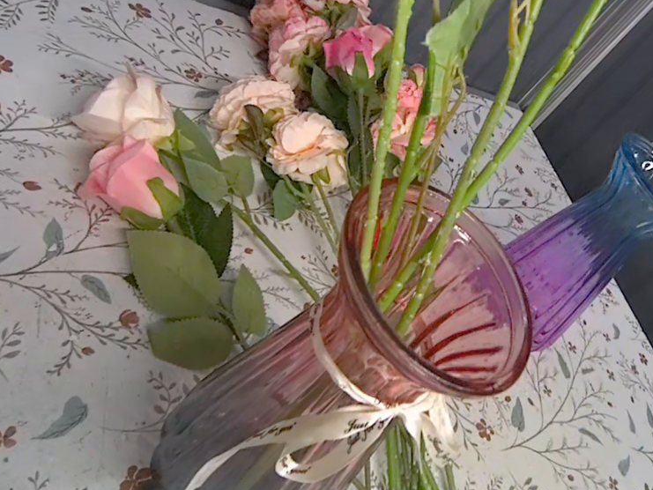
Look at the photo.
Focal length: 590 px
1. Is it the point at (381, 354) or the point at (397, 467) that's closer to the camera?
The point at (381, 354)
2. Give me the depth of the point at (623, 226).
Roughly 47.1 cm
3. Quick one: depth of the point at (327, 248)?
Roughly 54.4 cm
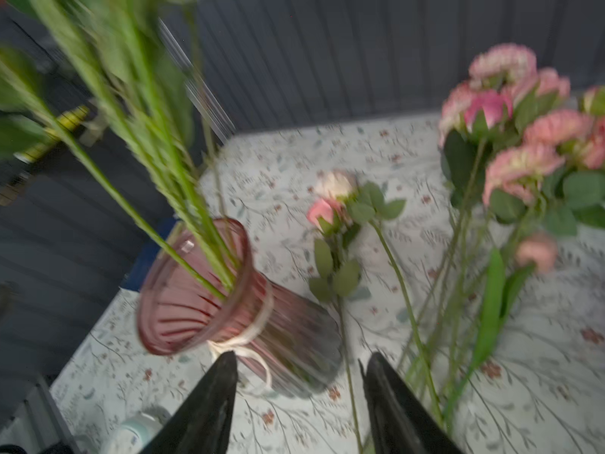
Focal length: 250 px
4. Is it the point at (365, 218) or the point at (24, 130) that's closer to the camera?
The point at (24, 130)
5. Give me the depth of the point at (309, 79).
Roughly 58.3 cm
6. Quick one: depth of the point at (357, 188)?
Roughly 42.6 cm
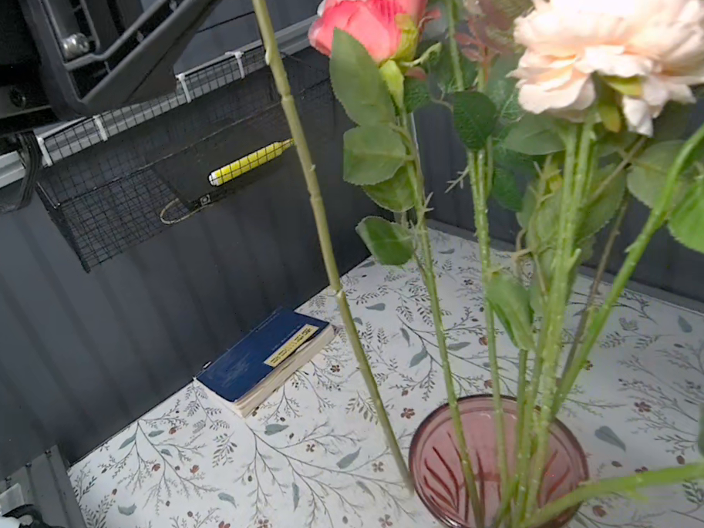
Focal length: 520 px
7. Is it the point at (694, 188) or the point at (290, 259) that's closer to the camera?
The point at (694, 188)
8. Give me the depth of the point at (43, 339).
Roughly 66.1 cm
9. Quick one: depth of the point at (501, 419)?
Roughly 35.2 cm
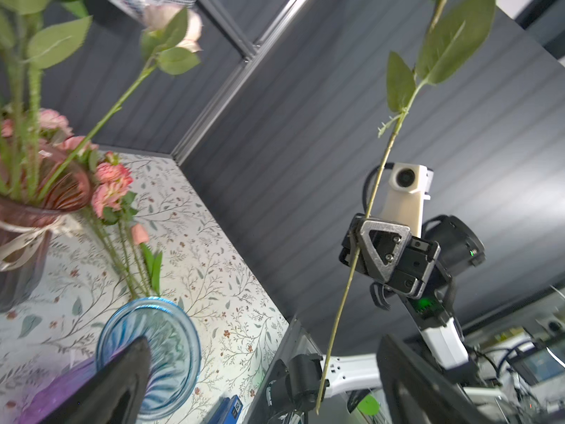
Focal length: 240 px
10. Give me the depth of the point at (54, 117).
Roughly 43.3 cm
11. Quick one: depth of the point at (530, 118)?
Roughly 62.4 cm
